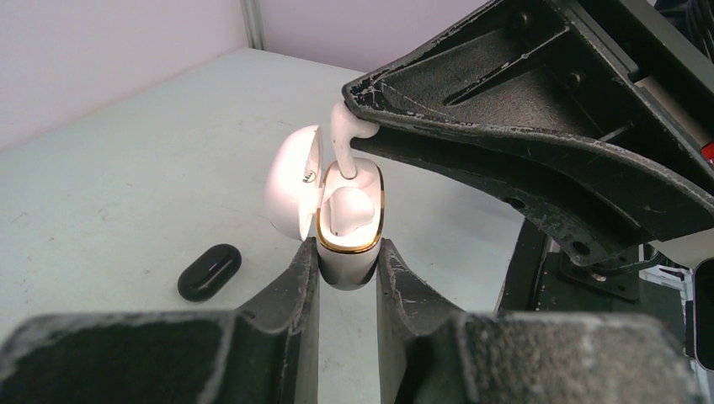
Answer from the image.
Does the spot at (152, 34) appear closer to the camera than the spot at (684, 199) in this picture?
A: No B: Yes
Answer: A
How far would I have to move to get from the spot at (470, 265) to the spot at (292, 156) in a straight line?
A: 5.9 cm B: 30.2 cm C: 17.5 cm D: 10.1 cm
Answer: B
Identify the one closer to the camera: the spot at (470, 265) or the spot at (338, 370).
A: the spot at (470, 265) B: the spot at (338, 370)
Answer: B
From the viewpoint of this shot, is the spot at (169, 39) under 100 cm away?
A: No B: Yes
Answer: B
